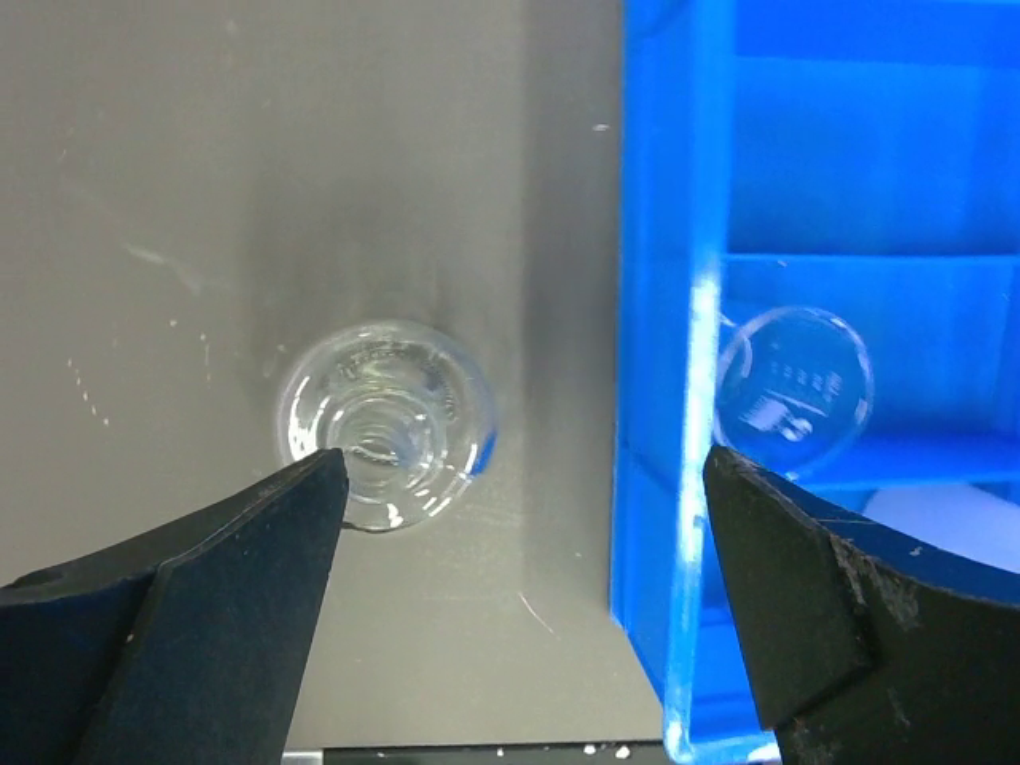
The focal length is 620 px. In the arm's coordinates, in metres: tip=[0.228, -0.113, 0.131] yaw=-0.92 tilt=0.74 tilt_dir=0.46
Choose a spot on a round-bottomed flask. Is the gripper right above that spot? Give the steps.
Round-bottomed flask: at (391, 394)
Where the gripper would land: (480, 389)
Gap right in the image ≈ -0.034 m
Gap up in the image ≈ 0.008 m
Image right, in the arm's axes = (cos(yaw), sin(yaw)) = (cos(-0.92), sin(-0.92)) = (0.606, -0.796)
Image up, in the arm's axes = (-sin(yaw), cos(yaw)) = (0.796, 0.606)
Move = gap right × image right + gap up × image up = -0.034 × (0.606, -0.796) + 0.008 × (0.796, 0.606) = (-0.014, 0.032) m
New position = tip + move = (0.228, -0.113) + (-0.014, 0.032) = (0.214, -0.081) m
Distance to move = √((-0.014)² + 0.032²) = 0.035 m
Lined up (within 0.02 m)? 0.035 ≥ 0.02, so no
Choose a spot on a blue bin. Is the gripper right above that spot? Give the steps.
Blue bin: at (823, 150)
Where the gripper would land: (480, 389)
Gap right in the image ≈ 0.146 m
Gap up in the image ≈ 0.099 m
Image right, in the arm's axes = (cos(yaw), sin(yaw)) = (cos(-0.92), sin(-0.92)) = (0.606, -0.796)
Image up, in the arm's axes = (-sin(yaw), cos(yaw)) = (0.796, 0.606)
Move = gap right × image right + gap up × image up = 0.146 × (0.606, -0.796) + 0.099 × (0.796, 0.606) = (0.167, -0.056) m
New position = tip + move = (0.228, -0.113) + (0.167, -0.056) = (0.395, -0.169) m
Distance to move = √(0.167² + (-0.056)²) = 0.176 m
Lined up (within 0.02 m)? 0.176 ≥ 0.02, so no
